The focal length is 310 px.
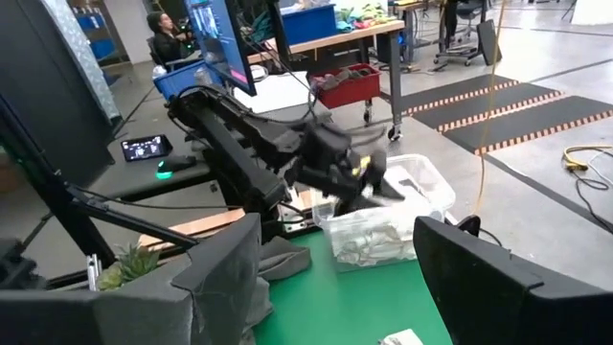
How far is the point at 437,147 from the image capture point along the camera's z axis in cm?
271.9

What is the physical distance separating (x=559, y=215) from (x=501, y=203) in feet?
0.997

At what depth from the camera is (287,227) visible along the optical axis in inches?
29.35

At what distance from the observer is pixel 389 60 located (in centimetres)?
265.8

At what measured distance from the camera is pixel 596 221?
1.739 m

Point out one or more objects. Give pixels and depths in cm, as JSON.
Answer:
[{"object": "desk", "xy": [328, 41], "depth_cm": 230.6}]

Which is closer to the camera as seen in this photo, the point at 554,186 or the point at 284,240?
the point at 284,240

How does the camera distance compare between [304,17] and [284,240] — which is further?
[304,17]

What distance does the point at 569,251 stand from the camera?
1.604m

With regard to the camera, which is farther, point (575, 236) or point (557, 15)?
point (557, 15)

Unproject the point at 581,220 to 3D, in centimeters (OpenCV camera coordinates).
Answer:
(156.4, 26.7, 176.3)

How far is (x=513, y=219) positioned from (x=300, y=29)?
75.65 inches

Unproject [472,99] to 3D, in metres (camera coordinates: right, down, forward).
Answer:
(1.834, -0.850, 3.471)

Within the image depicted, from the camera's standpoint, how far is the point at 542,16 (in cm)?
557.6

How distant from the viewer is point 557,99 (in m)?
3.132

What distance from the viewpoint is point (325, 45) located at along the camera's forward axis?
7.580 ft

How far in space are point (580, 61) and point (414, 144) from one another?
2.859m

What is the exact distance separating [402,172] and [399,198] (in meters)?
0.177
